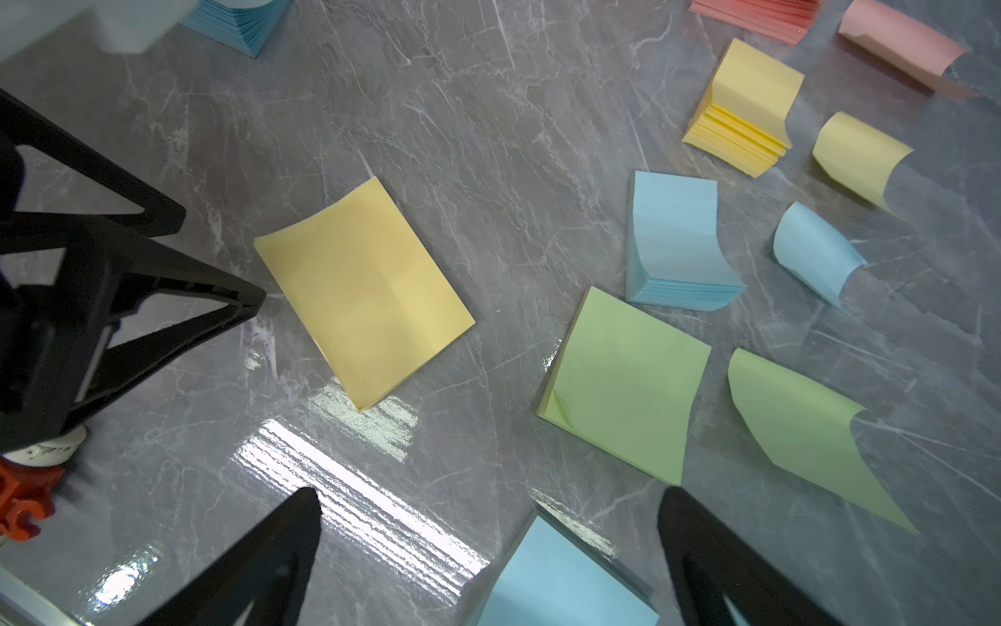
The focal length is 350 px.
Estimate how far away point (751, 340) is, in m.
0.213
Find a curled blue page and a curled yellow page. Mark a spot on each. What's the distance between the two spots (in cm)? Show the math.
Curled blue page: at (815, 249), depth ≈ 21.8 cm
Curled yellow page: at (862, 154), depth ≈ 22.8 cm
Difference in the image plane ≈ 7.2 cm
Depth difference = 22.8 − 21.8 = 1.0 cm
Total distance = √(difference in the image plane² + depth difference²) = √(7.2² + 1.0²) = 7.3 cm
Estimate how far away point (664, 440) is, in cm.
18.7
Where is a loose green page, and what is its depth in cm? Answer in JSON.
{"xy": [813, 434], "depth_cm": 19.8}
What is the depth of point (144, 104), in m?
0.222
